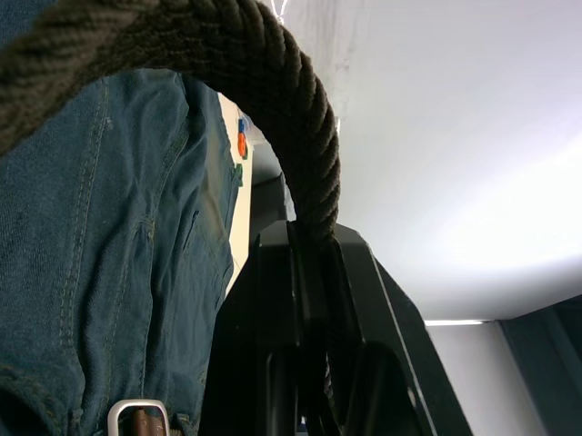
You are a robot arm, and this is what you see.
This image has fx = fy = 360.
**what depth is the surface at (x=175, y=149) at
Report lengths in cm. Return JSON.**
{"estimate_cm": 27.5}

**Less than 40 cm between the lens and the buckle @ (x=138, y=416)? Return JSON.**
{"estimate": true}

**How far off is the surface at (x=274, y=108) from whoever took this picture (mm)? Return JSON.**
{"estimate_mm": 72}

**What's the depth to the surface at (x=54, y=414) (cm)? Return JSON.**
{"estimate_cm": 14.9}

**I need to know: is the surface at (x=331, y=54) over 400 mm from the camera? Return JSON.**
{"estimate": true}

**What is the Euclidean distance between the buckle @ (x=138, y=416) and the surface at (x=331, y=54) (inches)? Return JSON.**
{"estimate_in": 28.1}

